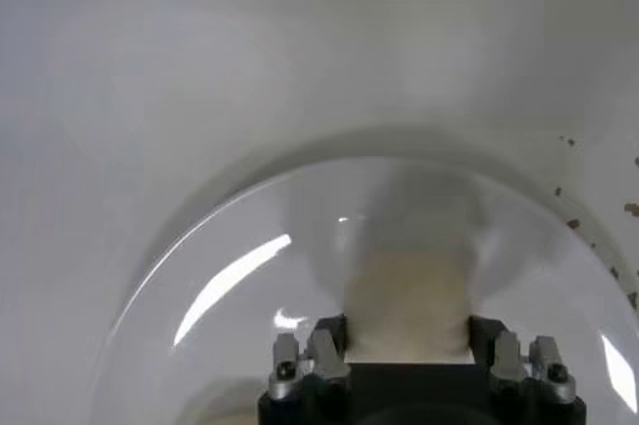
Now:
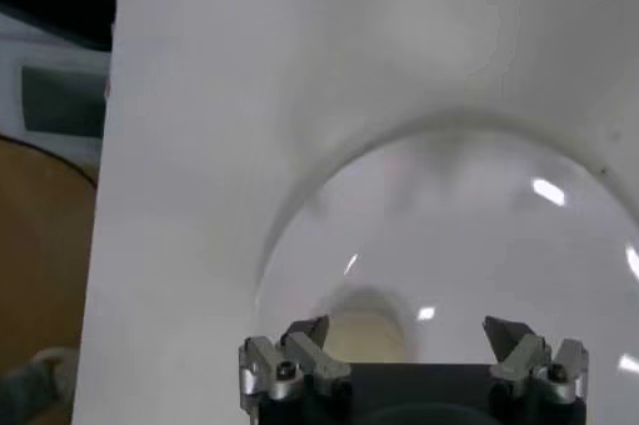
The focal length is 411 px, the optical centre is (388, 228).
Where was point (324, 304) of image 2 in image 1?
[188, 415]
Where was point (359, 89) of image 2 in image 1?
[211, 135]
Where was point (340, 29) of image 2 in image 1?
[181, 62]
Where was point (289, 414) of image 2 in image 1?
on the gripper
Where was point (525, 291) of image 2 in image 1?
hidden
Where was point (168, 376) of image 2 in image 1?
out of view
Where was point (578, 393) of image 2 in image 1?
on the gripper
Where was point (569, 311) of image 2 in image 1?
hidden
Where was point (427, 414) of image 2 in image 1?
on the gripper
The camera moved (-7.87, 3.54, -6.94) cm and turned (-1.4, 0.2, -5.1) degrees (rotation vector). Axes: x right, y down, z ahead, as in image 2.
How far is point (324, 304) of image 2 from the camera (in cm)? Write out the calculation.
In image 1: (188, 415)
Lens distortion: small
With the camera's turn undone = (188, 415) rotated by (1.4, -0.2, 5.1) degrees = (173, 385)
Parallax in x = 173 - 324 = -151 px
Pixels from centre = 173 - 388 = -215 px
Depth = (focal length * move right - pixels from centre * move ahead) / parallax = (411 * (-7.87) - (-215) * (-6.94)) / (-151) = (-3234.57 - 1492.1) / (-151) = -4726.67 / (-151) = 31.3 cm
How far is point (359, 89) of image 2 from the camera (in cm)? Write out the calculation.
In image 1: (211, 135)
Lens distortion: small
With the camera's turn undone = (211, 135) rotated by (1.4, -0.2, 5.1) degrees = (218, 109)
Parallax in x = 218 - 359 = -141 px
Pixels from centre = 218 - 388 = -170 px
Depth = (focal length * move right - pixels from centre * move ahead) / parallax = (411 * (-7.87) - (-170) * (-6.94)) / (-141) = (-3234.57 - 1179.8) / (-141) = -4414.37 / (-141) = 31.3 cm
